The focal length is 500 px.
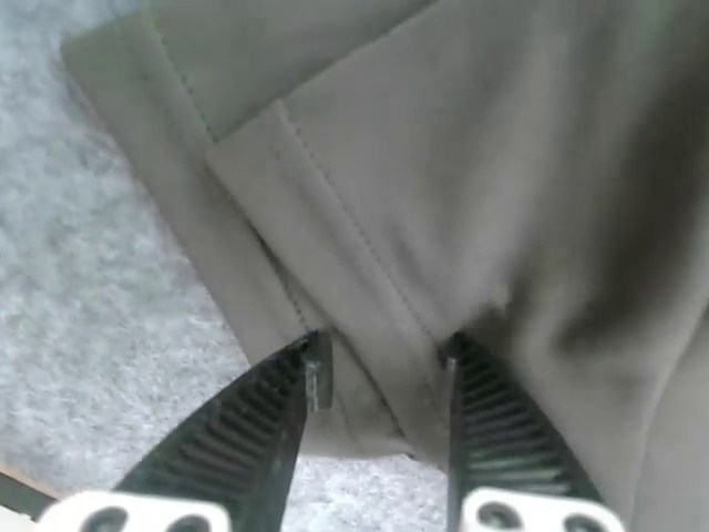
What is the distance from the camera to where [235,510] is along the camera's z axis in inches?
3.04

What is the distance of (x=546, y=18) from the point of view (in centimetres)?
8.9

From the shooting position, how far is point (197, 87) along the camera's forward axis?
0.326 ft

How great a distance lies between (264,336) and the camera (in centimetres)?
13.0

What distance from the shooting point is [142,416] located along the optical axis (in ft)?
0.493

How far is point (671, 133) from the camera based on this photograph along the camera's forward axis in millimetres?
97

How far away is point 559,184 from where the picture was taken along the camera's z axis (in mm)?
103

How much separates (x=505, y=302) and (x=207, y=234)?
2.81 inches

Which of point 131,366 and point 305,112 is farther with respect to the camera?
point 131,366

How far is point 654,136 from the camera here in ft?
0.322

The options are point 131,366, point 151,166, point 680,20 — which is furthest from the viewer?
point 131,366

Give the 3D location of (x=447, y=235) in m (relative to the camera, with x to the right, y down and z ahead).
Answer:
(0.018, -0.007, 0.107)

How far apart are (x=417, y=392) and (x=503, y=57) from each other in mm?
81

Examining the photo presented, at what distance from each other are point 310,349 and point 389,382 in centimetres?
2.3

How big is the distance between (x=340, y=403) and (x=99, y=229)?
74 mm

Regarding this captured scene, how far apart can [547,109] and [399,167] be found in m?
0.030

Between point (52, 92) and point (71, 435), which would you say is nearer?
point (52, 92)

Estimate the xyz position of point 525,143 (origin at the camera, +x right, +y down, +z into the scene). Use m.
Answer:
(0.031, -0.024, 0.098)

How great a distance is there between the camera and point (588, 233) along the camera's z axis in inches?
4.23

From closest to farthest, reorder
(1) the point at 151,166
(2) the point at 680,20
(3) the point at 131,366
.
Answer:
(2) the point at 680,20 → (1) the point at 151,166 → (3) the point at 131,366

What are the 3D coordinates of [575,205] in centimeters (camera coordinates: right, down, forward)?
(4.4, -1.3, 10.5)

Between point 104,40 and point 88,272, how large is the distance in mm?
56
